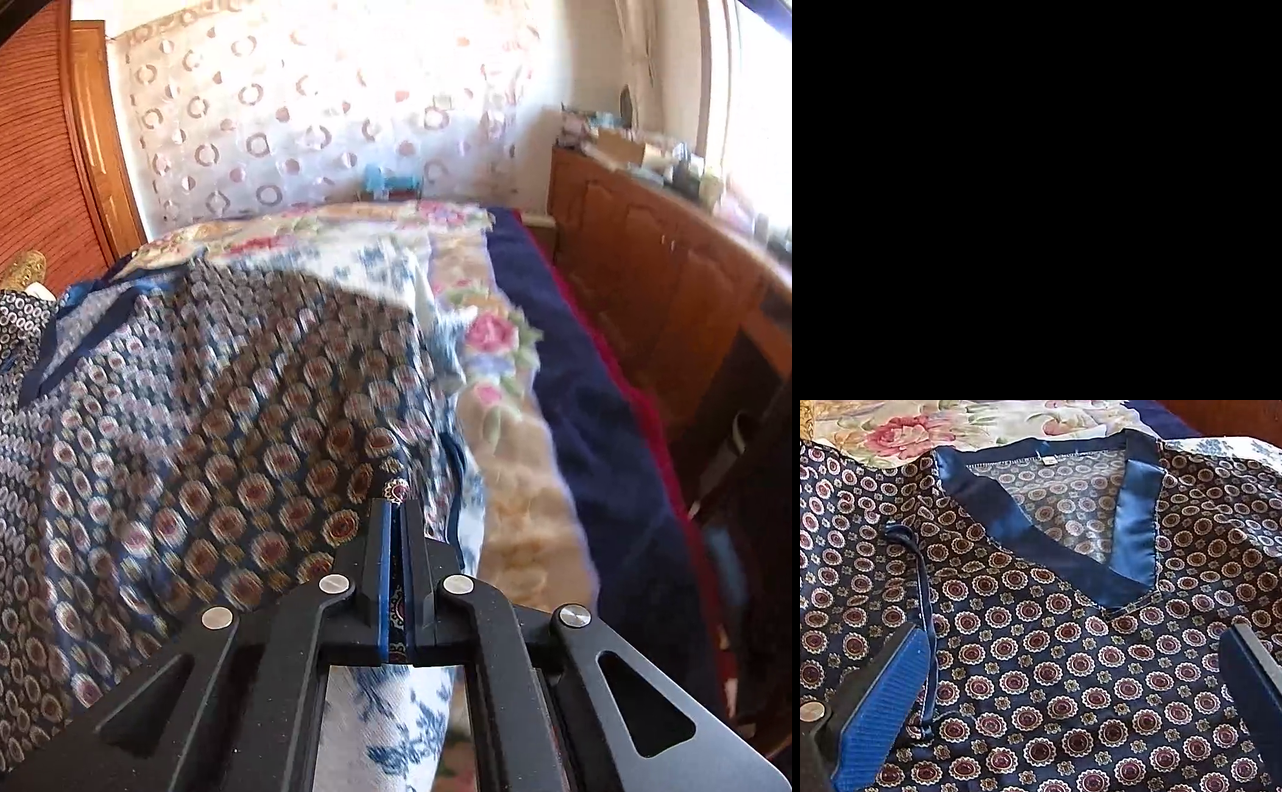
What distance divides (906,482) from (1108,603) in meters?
0.212

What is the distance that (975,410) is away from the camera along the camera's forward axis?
1110 mm

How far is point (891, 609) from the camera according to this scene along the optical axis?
23.0cm

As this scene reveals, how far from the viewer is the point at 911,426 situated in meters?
1.015

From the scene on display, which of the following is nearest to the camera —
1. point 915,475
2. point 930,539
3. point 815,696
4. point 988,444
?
point 815,696

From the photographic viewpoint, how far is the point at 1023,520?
12.23 inches

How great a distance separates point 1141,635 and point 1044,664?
0.065m

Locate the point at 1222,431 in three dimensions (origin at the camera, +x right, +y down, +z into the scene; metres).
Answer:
(0.825, -0.725, 1.564)

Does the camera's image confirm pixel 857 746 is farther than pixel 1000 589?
No

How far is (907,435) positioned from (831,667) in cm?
94.2

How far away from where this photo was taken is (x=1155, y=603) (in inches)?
10.37

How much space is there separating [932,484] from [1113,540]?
0.538ft

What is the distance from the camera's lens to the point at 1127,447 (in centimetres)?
41.2

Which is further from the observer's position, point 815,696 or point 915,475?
point 915,475

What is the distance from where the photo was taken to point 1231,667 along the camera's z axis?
0.099 metres

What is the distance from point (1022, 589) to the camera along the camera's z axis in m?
0.264

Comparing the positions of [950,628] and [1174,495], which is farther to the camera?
[1174,495]

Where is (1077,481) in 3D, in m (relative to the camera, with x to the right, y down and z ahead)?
(0.032, -0.102, 0.348)

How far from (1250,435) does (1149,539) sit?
1.495 m

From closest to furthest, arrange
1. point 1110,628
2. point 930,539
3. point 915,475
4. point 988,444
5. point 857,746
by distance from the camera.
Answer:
point 857,746, point 1110,628, point 930,539, point 915,475, point 988,444

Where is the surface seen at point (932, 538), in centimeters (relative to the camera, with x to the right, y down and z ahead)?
(-8.1, -4.1, 28.8)

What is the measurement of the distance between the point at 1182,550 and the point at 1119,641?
0.109 m

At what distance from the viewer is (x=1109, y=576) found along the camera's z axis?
0.277 meters
